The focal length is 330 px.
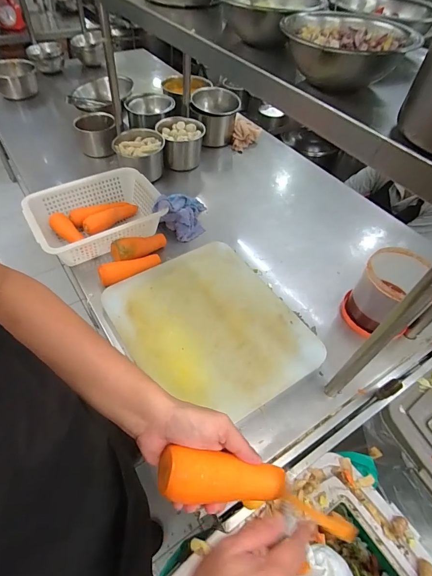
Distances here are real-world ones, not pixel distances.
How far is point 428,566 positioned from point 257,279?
0.629 metres

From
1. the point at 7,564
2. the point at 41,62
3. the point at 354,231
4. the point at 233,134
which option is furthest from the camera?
the point at 41,62

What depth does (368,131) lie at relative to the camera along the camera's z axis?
1.179 ft

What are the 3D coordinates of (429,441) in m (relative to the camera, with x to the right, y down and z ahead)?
(0.475, 0.344, 0.755)

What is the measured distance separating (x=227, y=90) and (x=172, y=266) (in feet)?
2.624

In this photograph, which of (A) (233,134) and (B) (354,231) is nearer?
(B) (354,231)

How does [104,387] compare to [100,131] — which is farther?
[100,131]

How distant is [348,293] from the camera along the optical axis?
798 mm

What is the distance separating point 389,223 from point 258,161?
1.600ft

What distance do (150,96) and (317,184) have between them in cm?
65.9

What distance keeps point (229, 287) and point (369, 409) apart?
37.4 cm

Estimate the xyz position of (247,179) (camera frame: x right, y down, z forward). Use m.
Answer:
(0.104, -0.366, 1.127)

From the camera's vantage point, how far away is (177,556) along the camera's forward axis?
61.4 centimetres

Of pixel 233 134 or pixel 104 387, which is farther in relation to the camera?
pixel 233 134

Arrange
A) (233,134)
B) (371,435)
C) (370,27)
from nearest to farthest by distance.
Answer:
1. (370,27)
2. (371,435)
3. (233,134)

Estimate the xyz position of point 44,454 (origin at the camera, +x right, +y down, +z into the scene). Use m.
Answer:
(-0.129, 0.125, 0.238)

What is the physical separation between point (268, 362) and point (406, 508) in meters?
0.547

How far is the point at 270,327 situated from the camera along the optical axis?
0.702 meters

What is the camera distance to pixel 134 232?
0.826 m

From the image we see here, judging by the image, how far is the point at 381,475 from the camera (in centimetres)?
81.7

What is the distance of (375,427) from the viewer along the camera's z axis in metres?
0.828

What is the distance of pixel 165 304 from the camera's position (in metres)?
0.718

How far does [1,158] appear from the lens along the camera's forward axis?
209.0 centimetres
